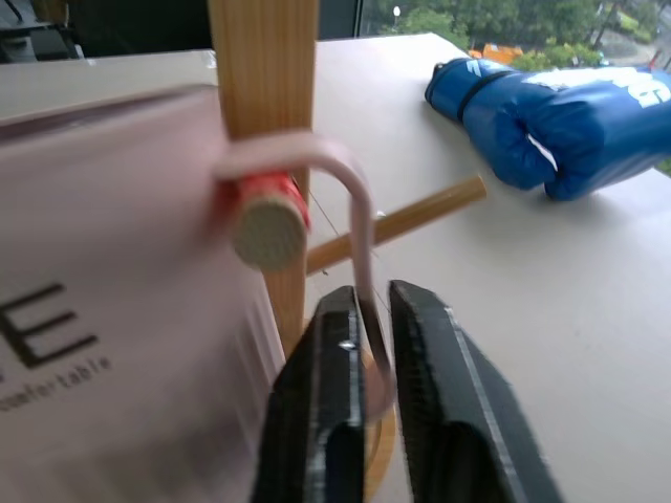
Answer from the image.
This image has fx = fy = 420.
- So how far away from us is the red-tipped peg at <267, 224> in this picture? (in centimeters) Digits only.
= 7.2
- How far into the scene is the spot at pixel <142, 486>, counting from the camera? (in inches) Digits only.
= 3.7
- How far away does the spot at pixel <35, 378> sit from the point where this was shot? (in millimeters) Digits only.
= 71
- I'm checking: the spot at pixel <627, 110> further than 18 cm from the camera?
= yes
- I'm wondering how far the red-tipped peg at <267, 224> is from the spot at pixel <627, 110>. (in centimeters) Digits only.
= 40.2
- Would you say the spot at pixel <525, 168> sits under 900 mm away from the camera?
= yes
